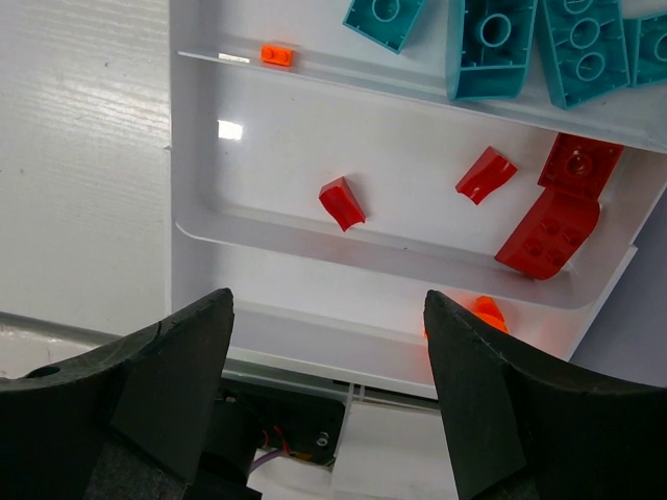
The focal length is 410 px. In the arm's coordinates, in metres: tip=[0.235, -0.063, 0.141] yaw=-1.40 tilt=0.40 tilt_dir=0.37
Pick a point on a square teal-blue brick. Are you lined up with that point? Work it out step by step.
Square teal-blue brick: at (386, 21)
Spot straight below the gripper: (351, 187)
Error right in the picture ≈ 0.018 m
Error up in the picture ≈ 0.091 m
Picture right, in the arm's axes = (cos(yaw), sin(yaw)) = (cos(-1.40), sin(-1.40)) = (0.170, -0.985)
Picture up, in the arm's axes = (-sin(yaw), cos(yaw)) = (0.985, 0.170)
Move = error right × picture right + error up × picture up = 0.018 × (0.170, -0.985) + 0.091 × (0.985, 0.170) = (0.093, -0.002) m
New position = tip + move = (0.235, -0.063) + (0.093, -0.002) = (0.328, -0.065) m
Length of the move = √(0.093² + (-0.002)²) = 0.093 m
Lined up (within 0.02 m)? 0.093 ≥ 0.02, so no
